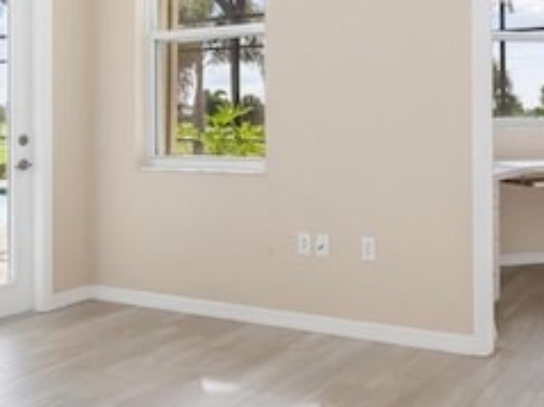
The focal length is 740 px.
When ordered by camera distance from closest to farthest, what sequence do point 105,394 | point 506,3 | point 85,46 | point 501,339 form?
point 105,394 < point 501,339 < point 85,46 < point 506,3

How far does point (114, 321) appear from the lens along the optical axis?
4.32 m

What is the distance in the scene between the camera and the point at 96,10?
4719mm

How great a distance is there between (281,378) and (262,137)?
1.52m

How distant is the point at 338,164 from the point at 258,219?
23.7 inches

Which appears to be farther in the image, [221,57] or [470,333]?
[221,57]

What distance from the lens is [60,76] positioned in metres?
4.56

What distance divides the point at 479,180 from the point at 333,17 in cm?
116

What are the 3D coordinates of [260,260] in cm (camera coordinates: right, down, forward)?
(-5, 31, 422)

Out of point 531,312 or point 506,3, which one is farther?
point 506,3

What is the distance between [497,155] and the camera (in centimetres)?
576

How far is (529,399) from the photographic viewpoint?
9.85 ft

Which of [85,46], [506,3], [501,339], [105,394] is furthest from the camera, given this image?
[506,3]

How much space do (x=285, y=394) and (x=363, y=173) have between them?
1.23 metres

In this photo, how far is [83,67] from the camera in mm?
4709

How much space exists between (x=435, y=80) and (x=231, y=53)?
1396 mm

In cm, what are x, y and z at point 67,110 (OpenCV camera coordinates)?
(-126, -59, 463)

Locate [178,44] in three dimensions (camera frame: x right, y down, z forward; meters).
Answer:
(-0.59, -1.02, 4.63)

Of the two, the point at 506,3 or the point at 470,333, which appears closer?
the point at 470,333

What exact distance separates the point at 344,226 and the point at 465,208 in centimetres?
67

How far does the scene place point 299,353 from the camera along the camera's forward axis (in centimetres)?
368

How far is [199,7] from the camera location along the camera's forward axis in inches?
177

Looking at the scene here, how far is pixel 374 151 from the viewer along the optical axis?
3772 millimetres
